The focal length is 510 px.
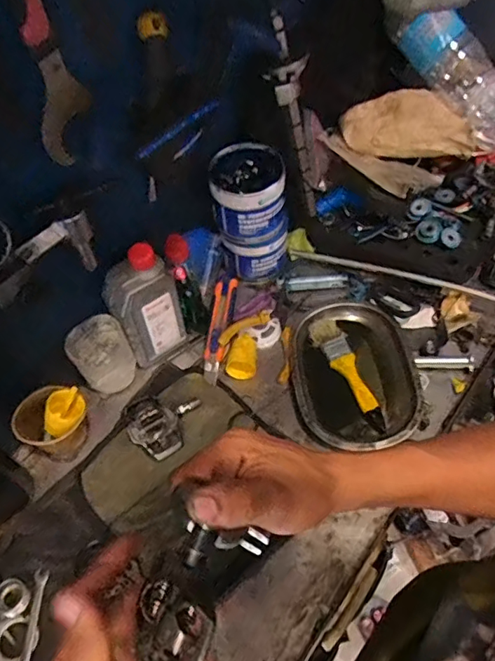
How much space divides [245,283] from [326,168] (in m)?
0.215

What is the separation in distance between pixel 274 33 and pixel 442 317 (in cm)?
42.1

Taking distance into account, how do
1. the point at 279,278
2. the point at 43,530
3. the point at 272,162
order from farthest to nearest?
the point at 279,278 > the point at 272,162 > the point at 43,530

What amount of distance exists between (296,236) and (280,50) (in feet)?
0.905

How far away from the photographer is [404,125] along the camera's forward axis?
799 millimetres

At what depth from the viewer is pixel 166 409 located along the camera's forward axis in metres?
0.653

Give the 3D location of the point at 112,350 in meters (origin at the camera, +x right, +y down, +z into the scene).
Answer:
(-0.183, 0.027, 0.686)

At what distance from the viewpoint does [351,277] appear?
2.530 ft

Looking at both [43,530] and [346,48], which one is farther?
[346,48]

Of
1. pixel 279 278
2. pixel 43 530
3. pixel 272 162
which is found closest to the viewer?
pixel 43 530

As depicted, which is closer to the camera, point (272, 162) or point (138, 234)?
point (138, 234)

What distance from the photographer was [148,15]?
0.487m

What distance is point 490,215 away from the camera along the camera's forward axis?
0.731m

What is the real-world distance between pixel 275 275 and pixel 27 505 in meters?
0.464

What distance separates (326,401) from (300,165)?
333 millimetres

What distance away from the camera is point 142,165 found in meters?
0.600

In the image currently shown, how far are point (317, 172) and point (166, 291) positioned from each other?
308 millimetres

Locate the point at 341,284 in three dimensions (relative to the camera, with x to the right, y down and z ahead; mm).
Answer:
(143, -70, 771)

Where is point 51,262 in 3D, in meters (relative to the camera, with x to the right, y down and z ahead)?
(-0.241, -0.083, 0.622)

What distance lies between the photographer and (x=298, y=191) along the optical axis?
29.61 inches

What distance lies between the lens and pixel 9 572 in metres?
0.590

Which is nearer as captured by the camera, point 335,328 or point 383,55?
point 335,328

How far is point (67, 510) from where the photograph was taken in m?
0.646
